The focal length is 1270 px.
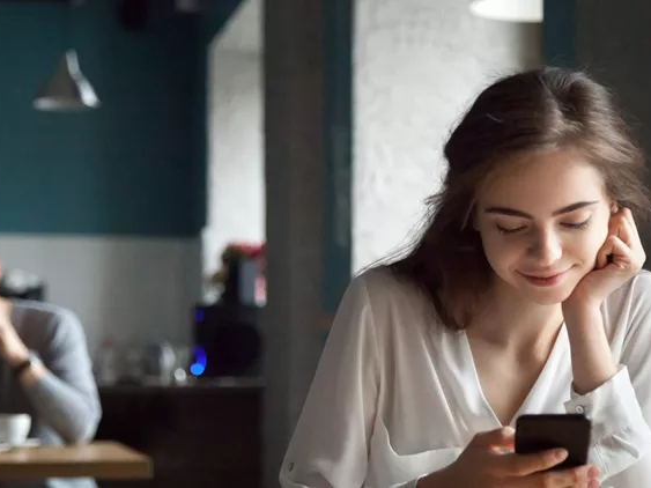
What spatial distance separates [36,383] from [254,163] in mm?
4182

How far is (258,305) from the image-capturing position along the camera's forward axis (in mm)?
6560

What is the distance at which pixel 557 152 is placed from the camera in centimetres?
165

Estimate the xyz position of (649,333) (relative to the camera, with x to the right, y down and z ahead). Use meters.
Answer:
(0.46, 0.13, 1.79)

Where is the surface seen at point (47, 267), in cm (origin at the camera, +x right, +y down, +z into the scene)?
(-171, 15, 784)

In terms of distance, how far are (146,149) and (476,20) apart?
4.55 metres

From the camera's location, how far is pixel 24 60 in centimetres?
788

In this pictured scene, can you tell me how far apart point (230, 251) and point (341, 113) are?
9.23 feet

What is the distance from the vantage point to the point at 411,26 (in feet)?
12.5

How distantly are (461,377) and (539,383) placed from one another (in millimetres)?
109

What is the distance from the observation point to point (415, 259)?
1.87m

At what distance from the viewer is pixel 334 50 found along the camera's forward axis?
13.3ft

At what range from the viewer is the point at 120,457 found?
10.1 feet

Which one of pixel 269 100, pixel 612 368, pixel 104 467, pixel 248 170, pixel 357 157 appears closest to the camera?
pixel 612 368

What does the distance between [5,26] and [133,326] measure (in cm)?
201

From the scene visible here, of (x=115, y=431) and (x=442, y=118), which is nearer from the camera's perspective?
(x=442, y=118)

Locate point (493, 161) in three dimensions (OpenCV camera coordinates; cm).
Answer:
(22, -11, 166)

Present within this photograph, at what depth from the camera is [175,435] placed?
241 inches

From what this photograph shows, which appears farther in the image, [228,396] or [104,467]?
[228,396]

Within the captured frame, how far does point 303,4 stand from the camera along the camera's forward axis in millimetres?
4287

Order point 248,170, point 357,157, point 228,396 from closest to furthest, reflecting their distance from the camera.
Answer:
point 357,157
point 228,396
point 248,170

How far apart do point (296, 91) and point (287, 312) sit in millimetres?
752

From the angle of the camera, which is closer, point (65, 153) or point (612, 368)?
point (612, 368)
